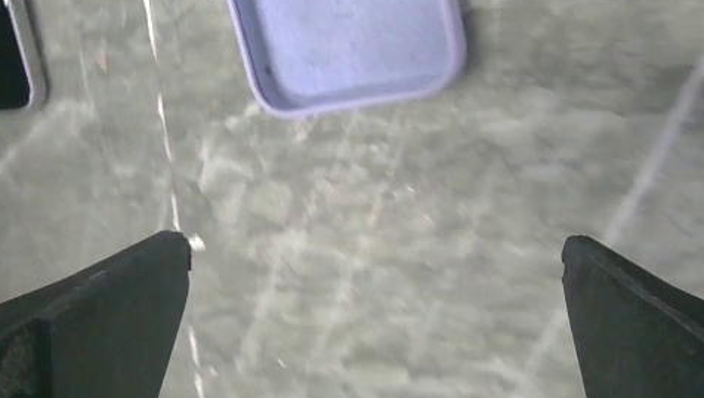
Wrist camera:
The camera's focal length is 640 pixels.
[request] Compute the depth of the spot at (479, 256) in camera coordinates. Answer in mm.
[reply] 223
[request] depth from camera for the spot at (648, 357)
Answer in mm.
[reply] 96
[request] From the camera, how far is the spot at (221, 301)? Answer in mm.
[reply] 276
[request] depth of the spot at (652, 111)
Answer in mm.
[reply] 185
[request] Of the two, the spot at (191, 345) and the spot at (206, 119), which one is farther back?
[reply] spot at (191, 345)
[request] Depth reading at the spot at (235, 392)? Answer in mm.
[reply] 289
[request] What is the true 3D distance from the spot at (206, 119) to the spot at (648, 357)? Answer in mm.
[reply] 191
